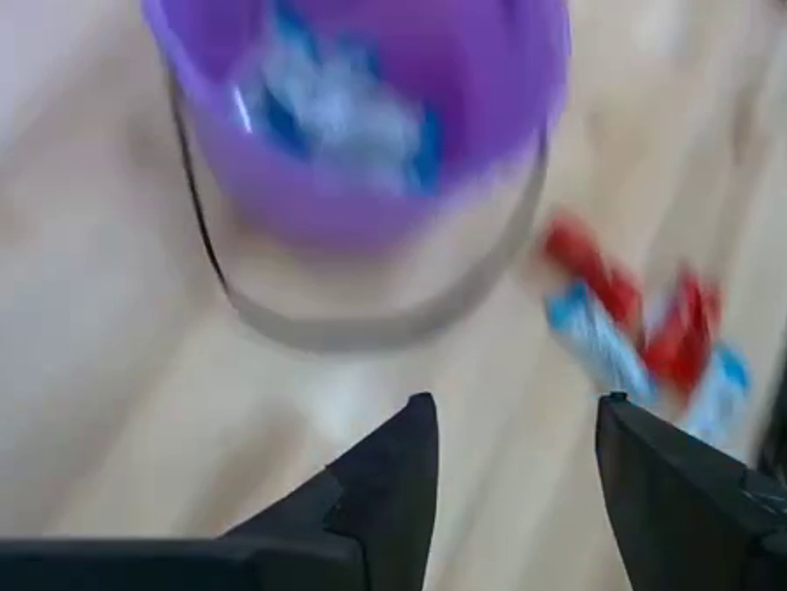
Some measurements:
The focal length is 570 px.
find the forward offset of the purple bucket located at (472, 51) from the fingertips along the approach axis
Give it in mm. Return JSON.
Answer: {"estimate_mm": 249}
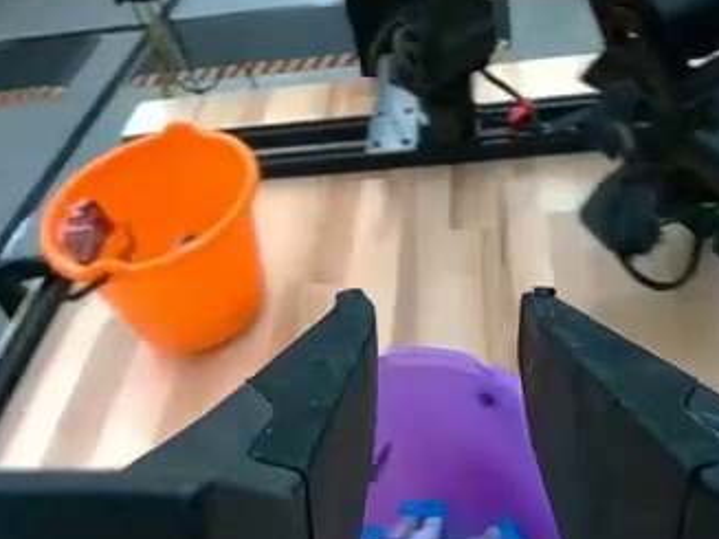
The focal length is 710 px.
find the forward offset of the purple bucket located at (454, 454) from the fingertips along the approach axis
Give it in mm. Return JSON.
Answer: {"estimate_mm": 252}
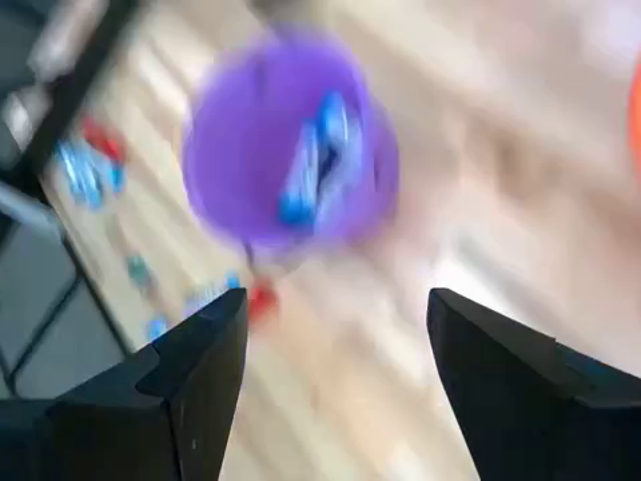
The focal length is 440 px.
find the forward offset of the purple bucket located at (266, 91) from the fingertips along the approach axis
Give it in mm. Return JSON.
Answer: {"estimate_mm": 331}
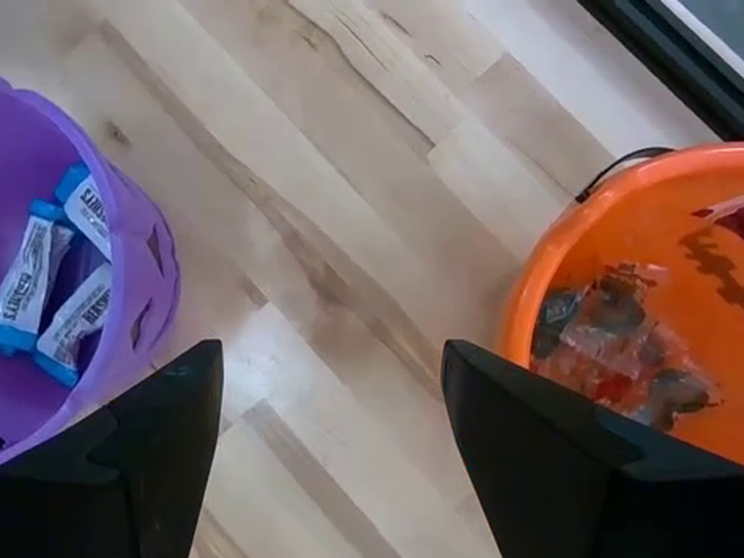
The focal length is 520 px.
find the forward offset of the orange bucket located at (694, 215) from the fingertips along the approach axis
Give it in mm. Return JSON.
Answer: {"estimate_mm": 131}
